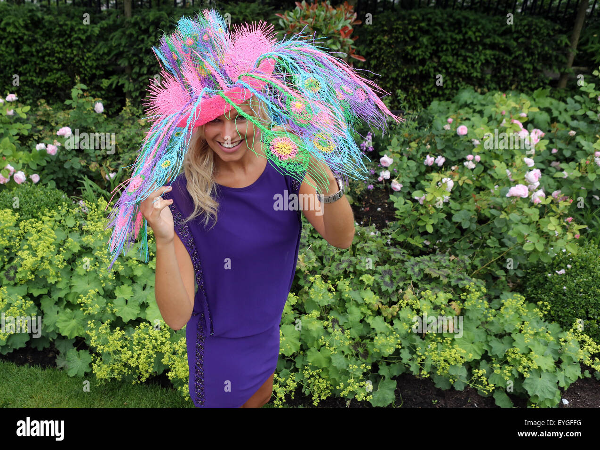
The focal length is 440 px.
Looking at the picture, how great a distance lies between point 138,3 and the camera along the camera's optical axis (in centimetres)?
698

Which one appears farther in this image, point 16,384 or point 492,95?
point 492,95

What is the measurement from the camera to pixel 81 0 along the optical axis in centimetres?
692

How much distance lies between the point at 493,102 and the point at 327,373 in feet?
14.4

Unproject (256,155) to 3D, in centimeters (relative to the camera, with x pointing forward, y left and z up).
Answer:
(184, 18, 29)

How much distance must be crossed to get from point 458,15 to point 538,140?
255cm

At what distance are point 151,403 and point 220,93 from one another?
2.47m

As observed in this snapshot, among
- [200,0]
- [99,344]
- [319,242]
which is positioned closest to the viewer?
[99,344]

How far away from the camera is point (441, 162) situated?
443cm

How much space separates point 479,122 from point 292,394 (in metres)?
3.67

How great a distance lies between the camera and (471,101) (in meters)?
5.86

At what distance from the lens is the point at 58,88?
6.58 meters

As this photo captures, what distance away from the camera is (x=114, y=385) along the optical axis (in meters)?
3.24

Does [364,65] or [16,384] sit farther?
[364,65]

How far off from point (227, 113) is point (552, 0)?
7319mm

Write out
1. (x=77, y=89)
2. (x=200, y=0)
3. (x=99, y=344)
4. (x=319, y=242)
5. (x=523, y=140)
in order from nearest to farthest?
(x=99, y=344) < (x=319, y=242) < (x=523, y=140) < (x=77, y=89) < (x=200, y=0)

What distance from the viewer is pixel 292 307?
3.49 m

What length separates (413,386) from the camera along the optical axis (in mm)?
3215

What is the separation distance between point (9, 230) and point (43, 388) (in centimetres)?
132

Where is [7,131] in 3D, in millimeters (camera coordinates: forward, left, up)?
(5147, 3414, 1097)

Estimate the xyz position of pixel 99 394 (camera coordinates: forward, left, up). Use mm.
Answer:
(3166, 1443, -1215)

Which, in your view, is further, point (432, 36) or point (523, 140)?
point (432, 36)

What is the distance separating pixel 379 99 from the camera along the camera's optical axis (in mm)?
1661
